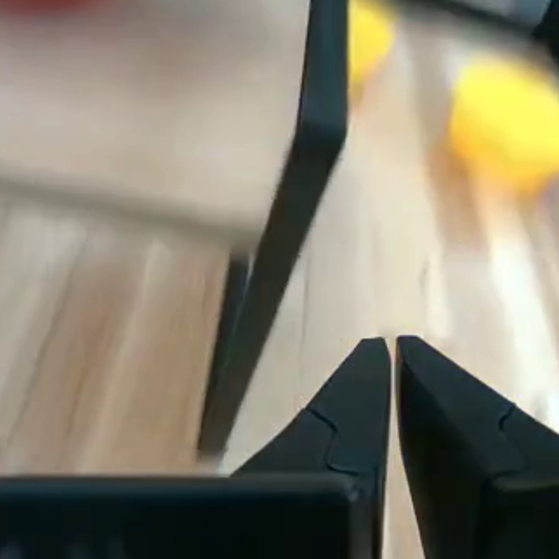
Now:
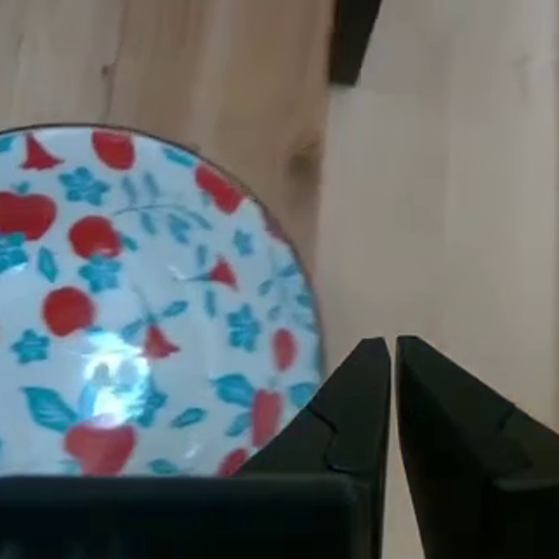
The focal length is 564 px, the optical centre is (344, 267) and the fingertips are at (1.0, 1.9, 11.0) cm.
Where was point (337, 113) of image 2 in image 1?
[211, 467]
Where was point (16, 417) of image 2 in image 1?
out of view
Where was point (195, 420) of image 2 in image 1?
out of view
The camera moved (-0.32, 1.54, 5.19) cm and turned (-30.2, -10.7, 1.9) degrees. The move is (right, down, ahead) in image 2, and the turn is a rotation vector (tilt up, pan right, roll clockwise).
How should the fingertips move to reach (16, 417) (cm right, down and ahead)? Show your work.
Match in image 1: out of view, so can't triangulate
Estimated depth ≈ 15.3 cm
Right of the camera = (x - centre x) × depth / focal length = (16 - 344) × 15.3 / 564 = -8.9 cm
Down from the camera = (y - centre y) × depth / focal length = (417 - 267) × 15.3 / 564 = 4.1 cm
From the fingertips = (right, down, depth) - fingertips = (-8.9, 4.1, 15.3) - (1.0, 1.9, 11.0) = (-9.9, 2.2, 4.3) cm
Between the fingers? no
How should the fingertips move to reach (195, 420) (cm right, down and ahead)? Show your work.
Match in image 1: out of view, so can't triangulate
Estimated depth ≈ 15.8 cm
Right of the camera = (x - centre x) × depth / focal length = (195 - 344) × 15.8 / 564 = -4.2 cm
Down from the camera = (y - centre y) × depth / focal length = (420 - 267) × 15.8 / 564 = 4.3 cm
From the fingertips = (right, down, depth) - fingertips = (-4.2, 4.3, 15.8) - (1.0, 1.9, 11.0) = (-5.2, 2.4, 4.8) cm
Between the fingers? no
